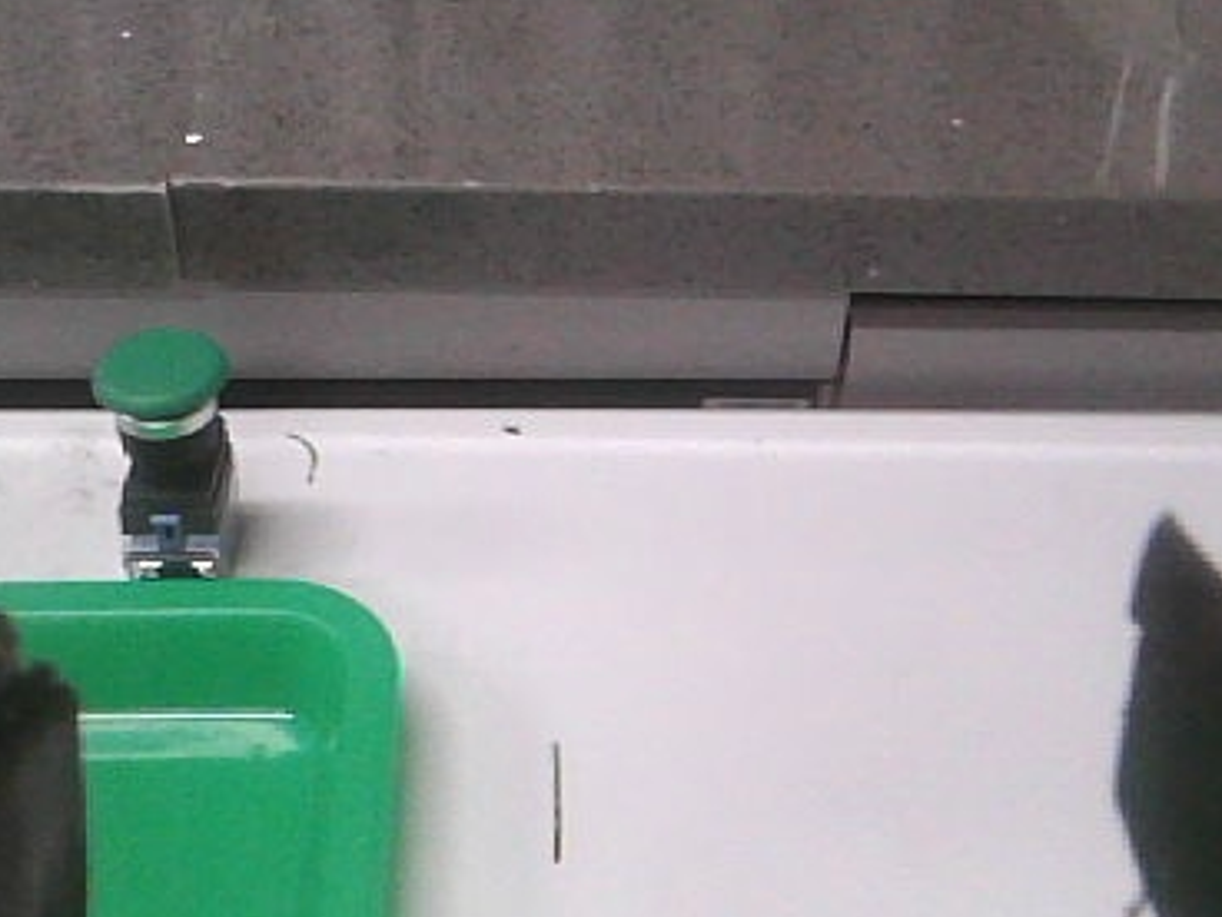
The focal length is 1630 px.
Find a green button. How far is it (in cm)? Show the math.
Position in the image: (161, 373)
Edge pixels: (94, 373), (227, 373)
Apparent size = 227 - 94 = 133 px
Real size ~ 3.7 cm
Depth = focal length * real size / apparent size = 1630 * 3.7 / 133 = 45.3 cm
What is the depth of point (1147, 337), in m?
0.573
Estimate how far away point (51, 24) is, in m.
0.616
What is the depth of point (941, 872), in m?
0.423
